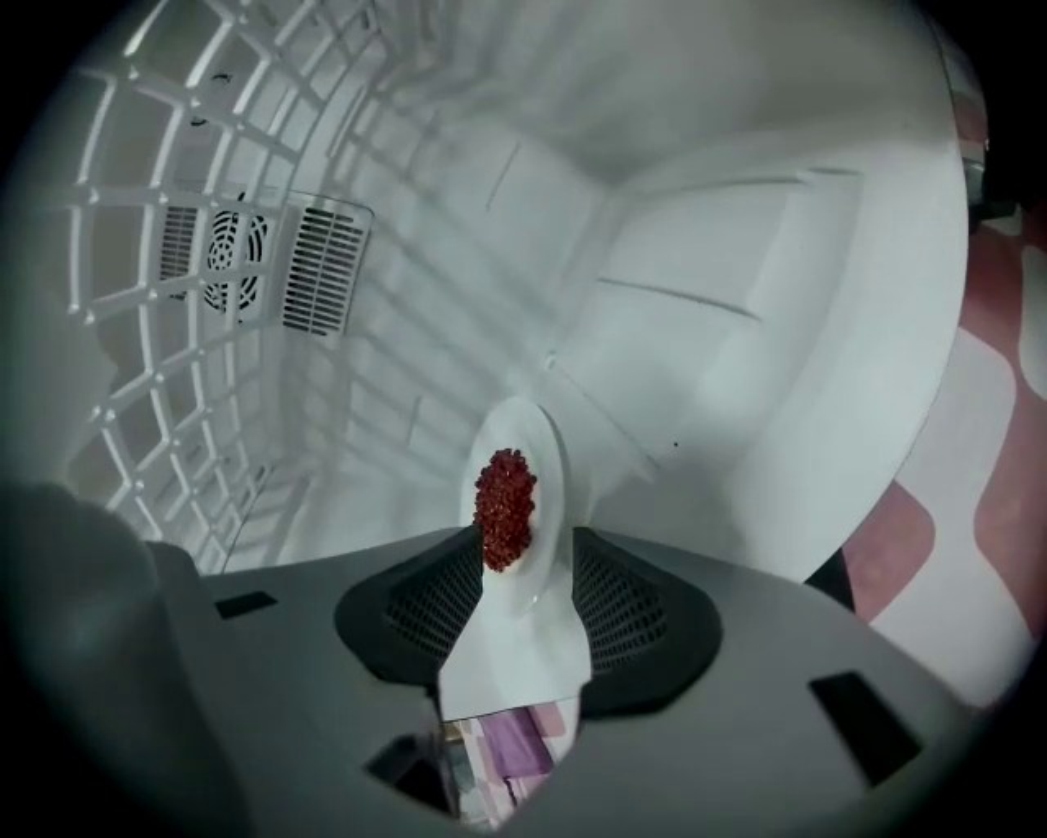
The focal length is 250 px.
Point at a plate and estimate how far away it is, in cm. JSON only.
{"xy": [539, 468], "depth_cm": 13.9}
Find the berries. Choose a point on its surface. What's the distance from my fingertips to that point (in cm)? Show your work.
Where the fingertips would meet: at (510, 529), depth ≈ 10.7 cm
Berries: at (507, 503), depth ≈ 15.2 cm
Ahead = object depth - fingertip depth = 15.2 - 10.7 = 4.5 cm
Right of the fingertips ≈ -0.4 cm
Down from the fingertips ≈ 0.5 cm
Distance = √(ahead² + right² + down²) = √(4.5² + (-0.4)² + 0.5²) = 4.5 cm
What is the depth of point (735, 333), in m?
0.069
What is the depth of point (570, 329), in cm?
15.3
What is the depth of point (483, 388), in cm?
21.1
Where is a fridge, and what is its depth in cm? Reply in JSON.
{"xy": [736, 326], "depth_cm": 6.8}
